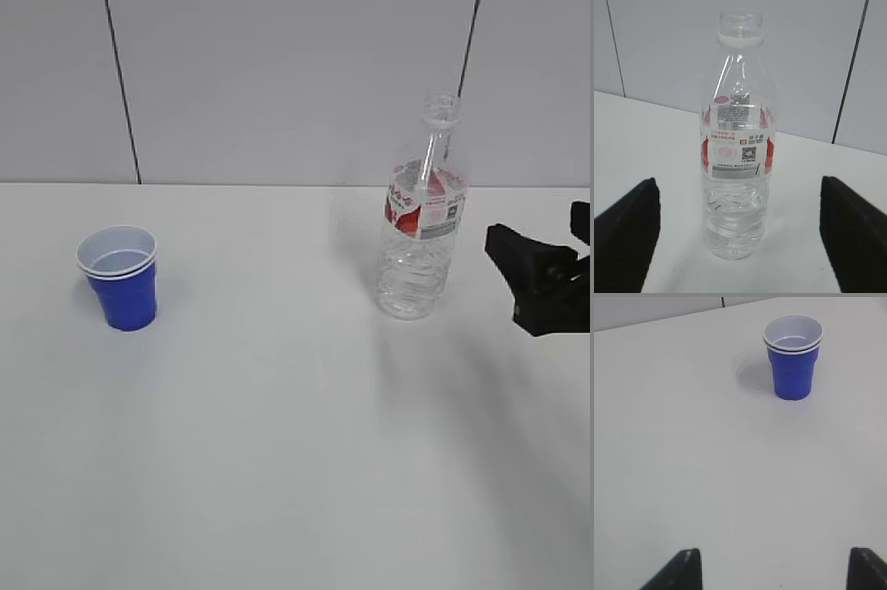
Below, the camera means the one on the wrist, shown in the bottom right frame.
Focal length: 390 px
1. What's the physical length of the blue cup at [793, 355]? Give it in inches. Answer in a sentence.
End to end, the blue cup at [793, 355] spans about 4.1 inches.
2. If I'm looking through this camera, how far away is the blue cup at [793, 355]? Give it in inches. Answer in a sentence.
The z-distance from the camera to the blue cup at [793, 355] is 17.9 inches.
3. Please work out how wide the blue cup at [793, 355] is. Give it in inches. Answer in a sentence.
A grasp on the blue cup at [793, 355] requires a jaw opening of about 2.4 inches.
